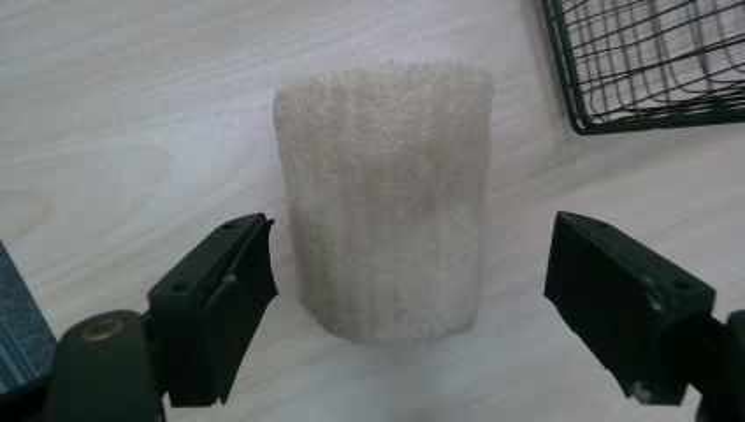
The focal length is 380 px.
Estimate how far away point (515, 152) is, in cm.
16.0
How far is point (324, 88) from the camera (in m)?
0.092
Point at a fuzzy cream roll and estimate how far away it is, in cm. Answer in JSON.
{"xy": [382, 127], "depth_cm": 9.0}
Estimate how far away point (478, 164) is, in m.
0.108
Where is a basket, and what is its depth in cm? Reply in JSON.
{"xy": [650, 53], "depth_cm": 15.9}
